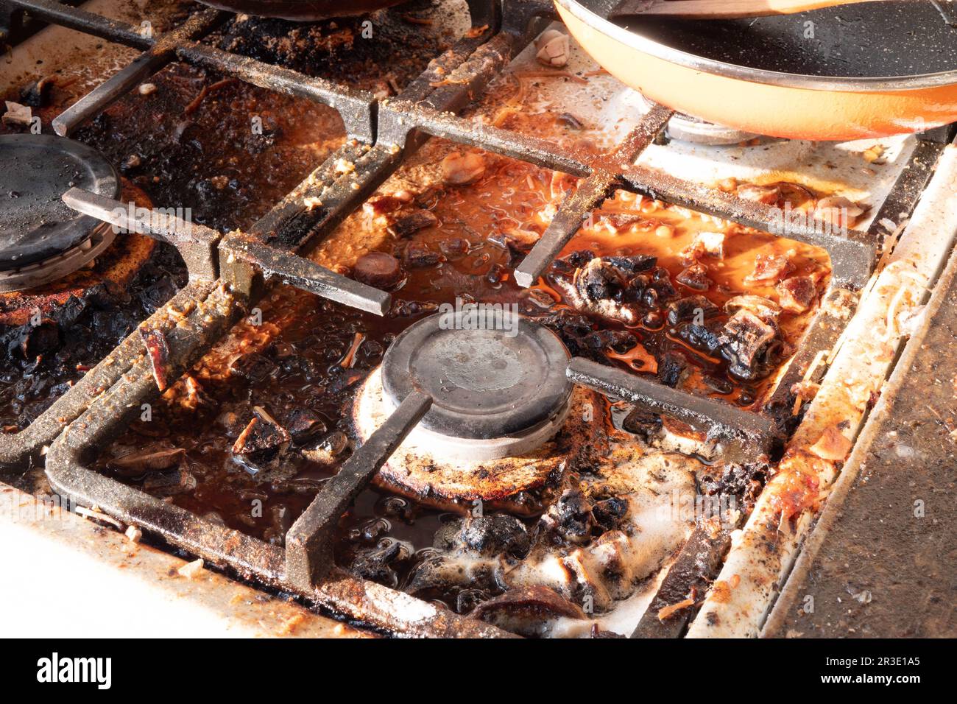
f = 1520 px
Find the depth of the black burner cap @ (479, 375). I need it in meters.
0.615 m
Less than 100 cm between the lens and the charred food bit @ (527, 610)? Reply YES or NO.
YES
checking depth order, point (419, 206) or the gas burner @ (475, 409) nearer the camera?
The gas burner @ (475, 409)
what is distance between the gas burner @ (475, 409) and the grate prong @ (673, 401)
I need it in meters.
0.079 m
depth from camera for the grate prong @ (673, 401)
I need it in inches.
22.4 in
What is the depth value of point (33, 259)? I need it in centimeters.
64.0 cm
